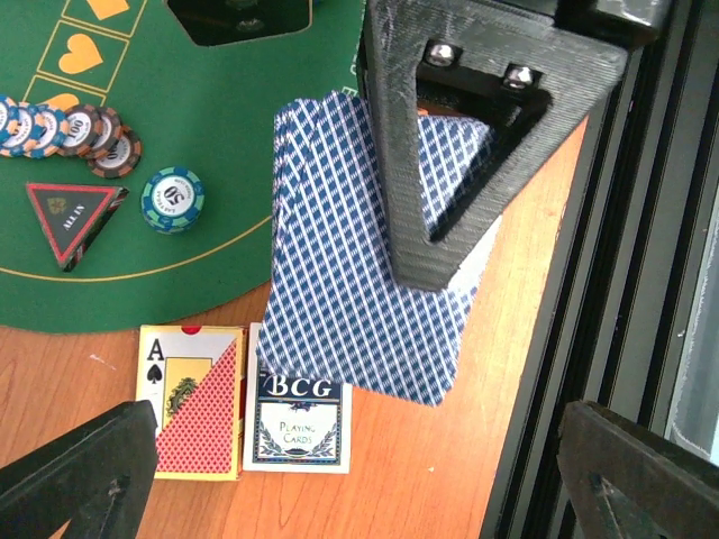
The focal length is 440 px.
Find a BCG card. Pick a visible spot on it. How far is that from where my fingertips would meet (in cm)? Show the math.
Where the fingertips would meet: at (358, 429), depth ≈ 9.5 cm
BCG card: at (298, 421), depth ≈ 26.6 cm
Ahead = object depth − fingertip depth = 26.6 − 9.5 = 17.1 cm
Right of the fingertips ≈ -3.5 cm
Down from the fingertips ≈ 5.7 cm
Total distance = √(ahead² + right² + down²) = √(17.1² + (-3.5)² + 5.7²) = 18.4 cm
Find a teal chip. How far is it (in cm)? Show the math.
Location: (172, 199)
Opposite edges: (150, 226), (195, 174)
Size in pixels = √((195 − 150)² + (226 − 174)²) = 69 px
Real size ≈ 4.5 cm
Distance from the camera = focal length × real size / size in pixels = 440 × 4.5 / 69 = 28.7 cm
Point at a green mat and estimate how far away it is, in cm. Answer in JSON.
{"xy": [225, 124], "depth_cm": 31.0}
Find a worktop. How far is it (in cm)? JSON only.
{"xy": [427, 477], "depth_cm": 28.1}
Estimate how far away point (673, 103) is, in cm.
31.6
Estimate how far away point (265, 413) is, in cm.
26.7
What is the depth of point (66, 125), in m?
0.300
